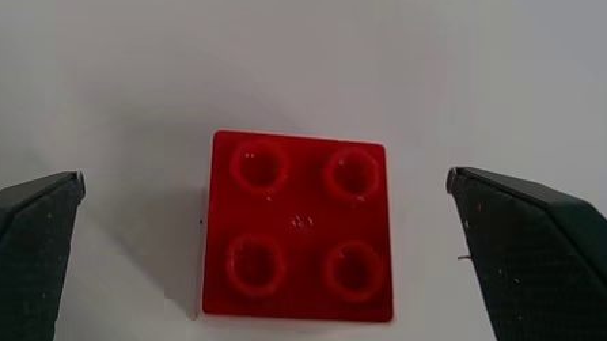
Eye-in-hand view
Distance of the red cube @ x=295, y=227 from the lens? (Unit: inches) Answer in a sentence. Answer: In this image, the depth of the red cube @ x=295, y=227 is roughly 3.8 inches.
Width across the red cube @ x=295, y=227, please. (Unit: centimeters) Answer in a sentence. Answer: A gripper closing on the red cube @ x=295, y=227 needs an opening of about 3.3 centimeters.
